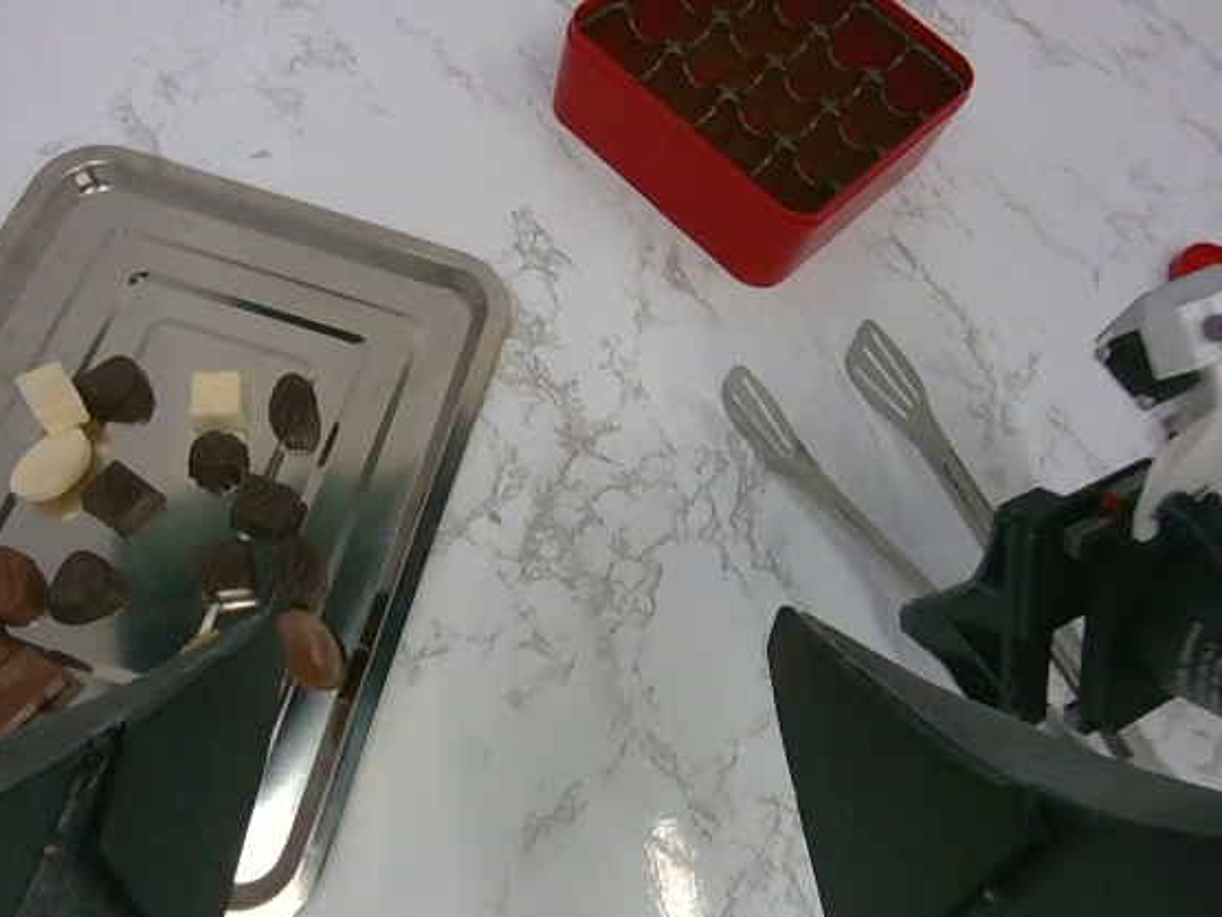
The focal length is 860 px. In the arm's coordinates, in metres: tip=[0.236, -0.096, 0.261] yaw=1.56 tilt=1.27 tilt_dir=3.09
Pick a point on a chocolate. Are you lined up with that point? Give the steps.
Chocolate: pixel (91, 588)
Spot straight below the gripper: (454, 788)
Offset right in the picture ≈ -0.162 m
Offset up in the picture ≈ 0.078 m
Picture right, in the arm's axes = (cos(yaw), sin(yaw)) = (cos(1.56), sin(1.56)) = (0.011, 1.000)
Picture up, in the arm's axes = (-sin(yaw), cos(yaw)) = (-1.000, 0.011)
Move = offset right × picture right + offset up × picture up = -0.162 × (0.011, 1.000) + 0.078 × (-1.000, 0.011) = (-0.080, -0.161) m
New position = tip + move = (0.236, -0.096) + (-0.080, -0.161) = (0.156, -0.257) m
Distance to move = √((-0.080)² + (-0.161)²) = 0.180 m
Lined up (within 0.02 m)? 0.180 ≥ 0.02, so no
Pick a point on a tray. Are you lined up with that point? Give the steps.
Tray: pixel (146, 258)
Spot straight below the gripper: (454, 788)
Offset right in the picture ≈ -0.172 m
Offset up in the picture ≈ 0.264 m
Picture right, in the arm's axes = (cos(yaw), sin(yaw)) = (cos(1.56), sin(1.56)) = (0.011, 1.000)
Picture up, in the arm's axes = (-sin(yaw), cos(yaw)) = (-1.000, 0.011)
Move = offset right × picture right + offset up × picture up = -0.172 × (0.011, 1.000) + 0.264 × (-1.000, 0.011) = (-0.266, -0.169) m
New position = tip + move = (0.236, -0.096) + (-0.266, -0.169) = (-0.030, -0.265) m
Distance to move = √((-0.266)² + (-0.169)²) = 0.315 m
Lined up (within 0.02 m)? 0.315 ≥ 0.02, so no
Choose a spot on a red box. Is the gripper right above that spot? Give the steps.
Red box: pixel (761, 119)
Spot straight below the gripper: (454, 788)
Offset right in the picture ≈ 0.158 m
Offset up in the picture ≈ 0.359 m
Picture right, in the arm's axes = (cos(yaw), sin(yaw)) = (cos(1.56), sin(1.56)) = (0.011, 1.000)
Picture up, in the arm's axes = (-sin(yaw), cos(yaw)) = (-1.000, 0.011)
Move = offset right × picture right + offset up × picture up = 0.158 × (0.011, 1.000) + 0.359 × (-1.000, 0.011) = (-0.357, 0.162) m
New position = tip + move = (0.236, -0.096) + (-0.357, 0.162) = (-0.121, 0.066) m
Distance to move = √((-0.357)² + 0.162²) = 0.392 m
Lined up (within 0.02 m)? 0.392 ≥ 0.02, so no
